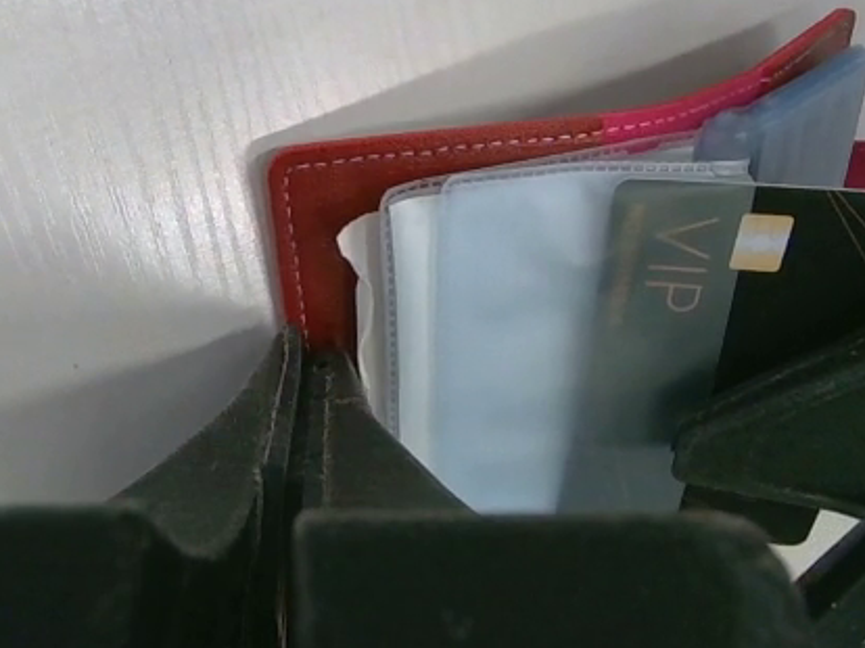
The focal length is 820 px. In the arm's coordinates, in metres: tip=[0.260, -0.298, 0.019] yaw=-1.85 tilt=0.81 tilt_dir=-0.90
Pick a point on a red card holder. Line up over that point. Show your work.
Red card holder: pixel (331, 182)
Spot straight below the gripper: (305, 360)
Gap right in the picture ≈ 0.002 m
Gap up in the picture ≈ 0.034 m
Picture right, in the arm's axes = (cos(yaw), sin(yaw)) = (cos(-1.85), sin(-1.85)) = (-0.276, -0.961)
Picture up, in the arm's axes = (-sin(yaw), cos(yaw)) = (0.961, -0.276)
Move = gap right * picture right + gap up * picture up = 0.002 * (-0.276, -0.961) + 0.034 * (0.961, -0.276) = (0.032, -0.011) m
New position = tip + move = (0.260, -0.298) + (0.032, -0.011) = (0.292, -0.309) m
Distance to move = sqrt(0.032^2 + (-0.011)^2) = 0.034 m
Lined up to begin with (within 0.02 m)? 0.034 >= 0.02, so no
